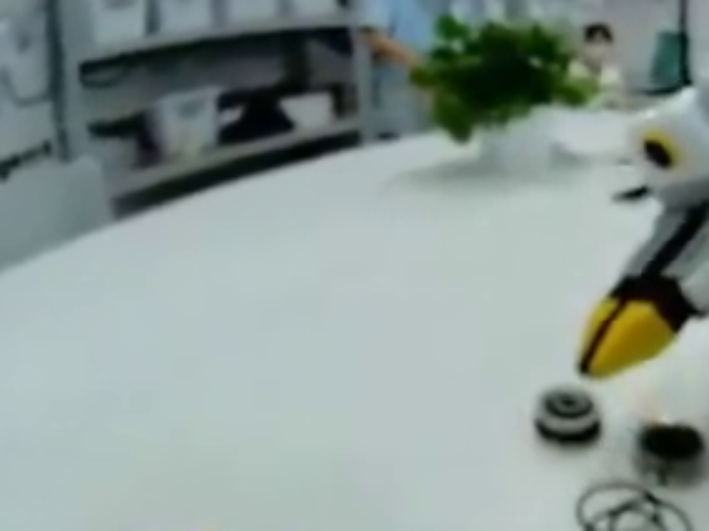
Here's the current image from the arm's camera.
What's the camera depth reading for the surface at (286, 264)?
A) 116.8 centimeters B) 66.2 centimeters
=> B
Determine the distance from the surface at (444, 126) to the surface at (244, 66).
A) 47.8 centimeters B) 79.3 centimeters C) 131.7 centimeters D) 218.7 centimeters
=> D
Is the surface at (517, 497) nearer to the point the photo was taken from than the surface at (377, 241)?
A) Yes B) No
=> A
